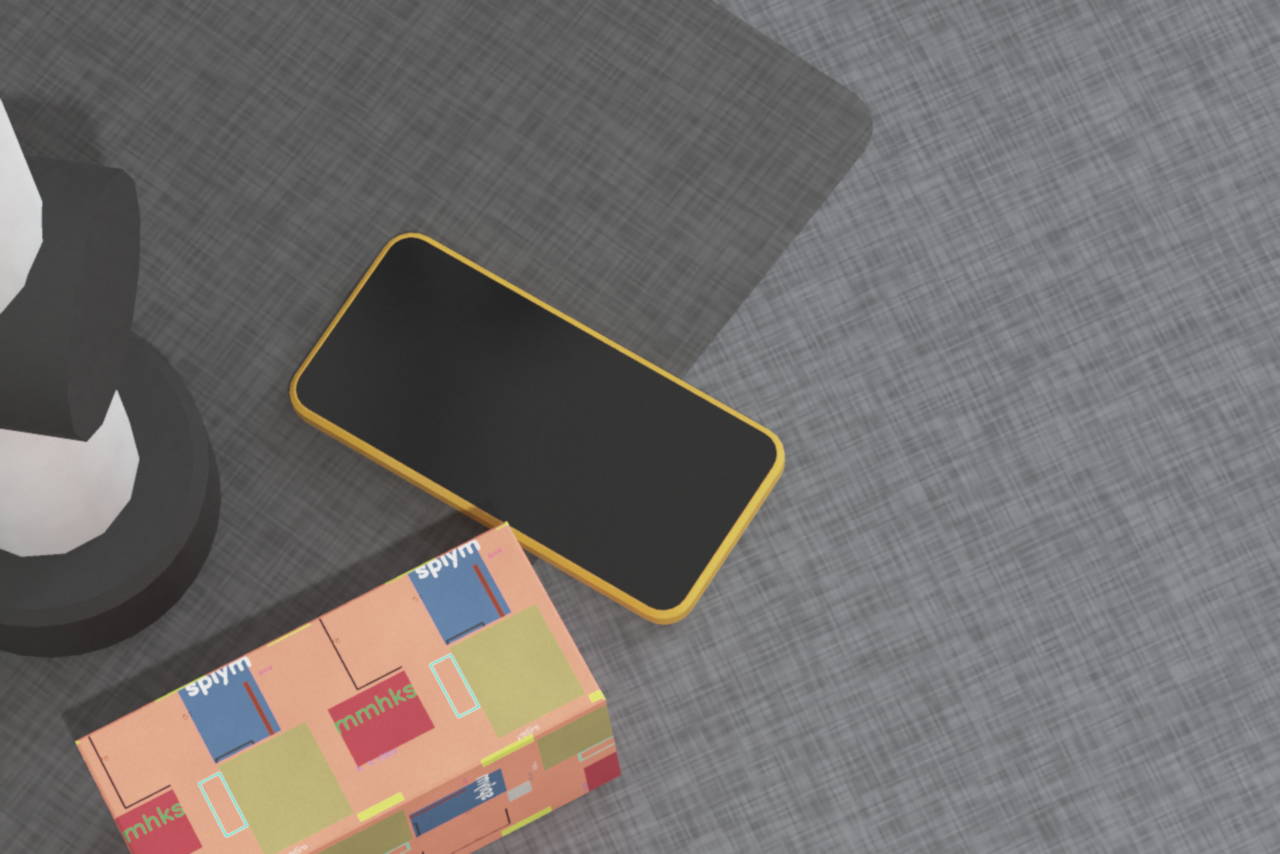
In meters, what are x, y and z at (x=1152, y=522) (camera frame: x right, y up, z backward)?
(0.152, -0.028, -1.632)

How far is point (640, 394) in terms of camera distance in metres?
1.649

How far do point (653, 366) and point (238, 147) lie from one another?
0.152 metres

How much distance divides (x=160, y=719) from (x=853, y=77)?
31.0cm

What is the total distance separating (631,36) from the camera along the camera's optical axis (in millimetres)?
1703

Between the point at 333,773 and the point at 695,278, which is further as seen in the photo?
the point at 695,278

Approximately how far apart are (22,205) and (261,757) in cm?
19.7

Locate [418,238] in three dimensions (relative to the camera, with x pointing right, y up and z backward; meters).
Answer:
(-0.067, 0.057, -1.672)

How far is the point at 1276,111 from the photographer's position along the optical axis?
5.510 feet

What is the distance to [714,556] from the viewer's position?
1.628 m

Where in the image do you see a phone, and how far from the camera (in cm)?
(538, 427), 164.7 cm

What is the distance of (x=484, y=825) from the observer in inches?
62.64

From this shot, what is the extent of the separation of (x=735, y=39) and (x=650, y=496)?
0.157 metres

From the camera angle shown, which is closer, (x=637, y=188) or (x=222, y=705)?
(x=222, y=705)

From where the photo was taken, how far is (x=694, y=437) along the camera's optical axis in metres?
1.642

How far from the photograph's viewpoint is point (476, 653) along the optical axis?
1.556 meters

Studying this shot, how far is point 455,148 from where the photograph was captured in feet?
5.551
